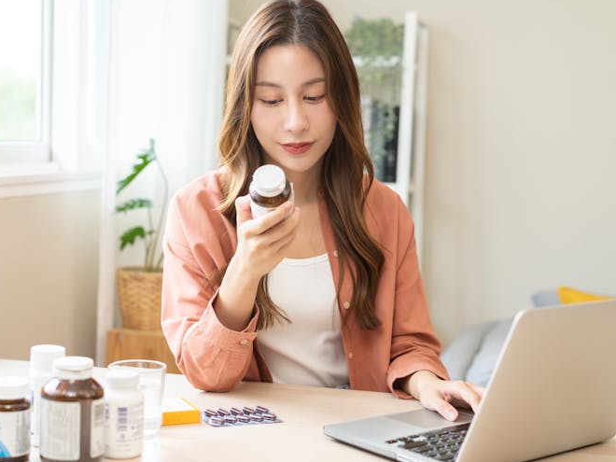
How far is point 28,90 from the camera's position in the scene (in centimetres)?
246

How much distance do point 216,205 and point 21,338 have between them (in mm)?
887

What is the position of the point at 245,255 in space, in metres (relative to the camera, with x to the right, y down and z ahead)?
(-0.09, 0.04, 1.30)

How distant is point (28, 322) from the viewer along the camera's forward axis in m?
2.23

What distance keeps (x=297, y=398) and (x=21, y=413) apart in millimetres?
490

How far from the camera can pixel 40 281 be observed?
228cm

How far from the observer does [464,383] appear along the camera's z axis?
1.33 m

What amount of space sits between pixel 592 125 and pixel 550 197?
0.97 ft

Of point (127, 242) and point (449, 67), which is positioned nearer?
point (127, 242)

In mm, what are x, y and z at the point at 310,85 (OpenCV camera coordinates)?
(4, -249, 1522)

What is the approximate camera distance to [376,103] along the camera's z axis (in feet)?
10.3

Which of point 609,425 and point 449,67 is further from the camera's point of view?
point 449,67

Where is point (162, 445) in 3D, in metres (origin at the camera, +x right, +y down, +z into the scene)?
(-0.18, 0.27, 1.11)

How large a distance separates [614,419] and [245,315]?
1.83 ft

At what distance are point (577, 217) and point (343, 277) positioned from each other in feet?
6.12

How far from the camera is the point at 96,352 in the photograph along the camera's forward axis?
2.67 meters

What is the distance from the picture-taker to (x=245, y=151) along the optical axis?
161cm

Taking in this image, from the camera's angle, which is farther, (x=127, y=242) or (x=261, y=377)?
(x=127, y=242)

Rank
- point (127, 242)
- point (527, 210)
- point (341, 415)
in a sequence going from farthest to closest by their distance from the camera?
point (527, 210), point (127, 242), point (341, 415)

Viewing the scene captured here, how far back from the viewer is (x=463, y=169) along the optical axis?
3336 mm

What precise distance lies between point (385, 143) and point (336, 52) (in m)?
1.64

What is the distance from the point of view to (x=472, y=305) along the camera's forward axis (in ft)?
11.1

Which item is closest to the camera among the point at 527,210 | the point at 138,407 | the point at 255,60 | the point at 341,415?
the point at 138,407
